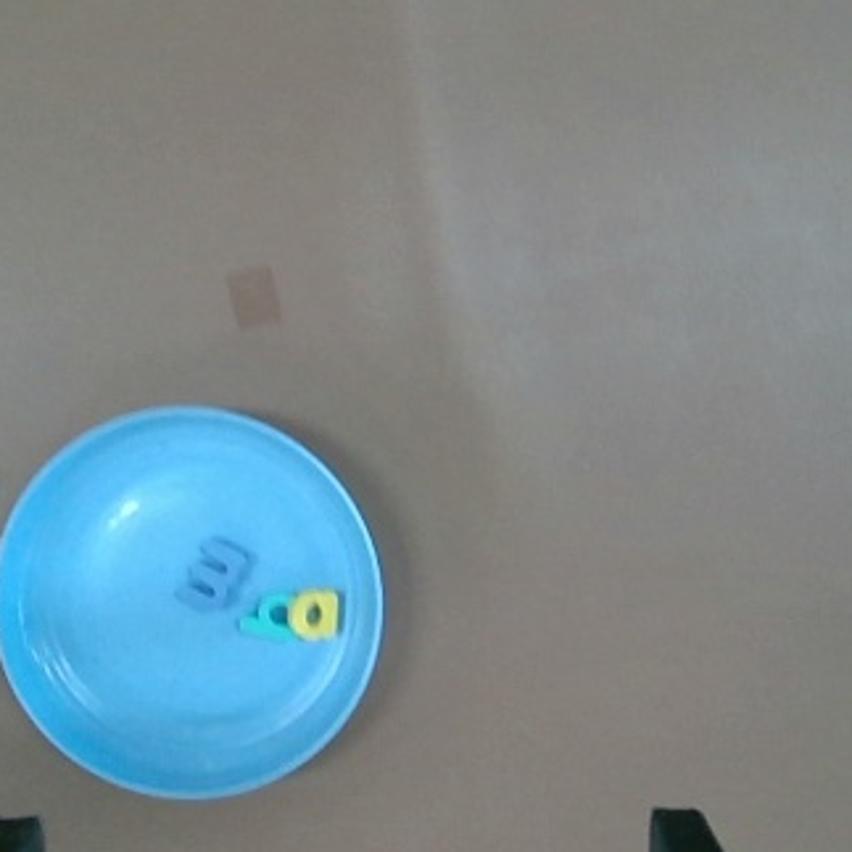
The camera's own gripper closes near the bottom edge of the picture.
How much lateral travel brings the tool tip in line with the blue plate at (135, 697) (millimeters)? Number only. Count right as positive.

-138

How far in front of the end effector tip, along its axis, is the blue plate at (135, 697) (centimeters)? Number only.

36.3

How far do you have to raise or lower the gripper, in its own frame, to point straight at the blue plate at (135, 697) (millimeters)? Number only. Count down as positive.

102

